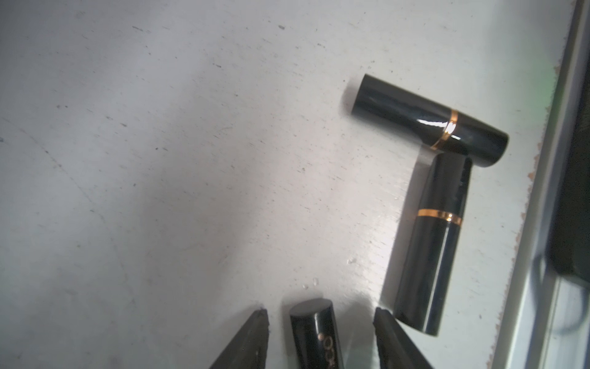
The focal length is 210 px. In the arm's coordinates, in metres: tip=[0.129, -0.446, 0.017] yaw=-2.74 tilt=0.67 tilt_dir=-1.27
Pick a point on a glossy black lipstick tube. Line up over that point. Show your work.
Glossy black lipstick tube: pixel (447, 129)
Going straight down, the gripper lands at: (312, 313)
Error right in the picture ≈ 0.068 m
Error up in the picture ≈ 0.082 m
Picture right, in the arm's axes = (cos(yaw), sin(yaw)) = (cos(-2.74), sin(-2.74)) = (-0.920, -0.391)
Picture up, in the arm's axes = (-sin(yaw), cos(yaw)) = (0.391, -0.920)
Move = error right × picture right + error up × picture up = 0.068 × (-0.920, -0.391) + 0.082 × (0.391, -0.920) = (-0.030, -0.102) m
Target = tip + move = (0.129, -0.446) + (-0.030, -0.102) = (0.099, -0.548) m
Length of the move = √((-0.030)² + (-0.102)²) = 0.106 m
Lined up already (within 0.02 m)? 0.106 ≥ 0.02, so no
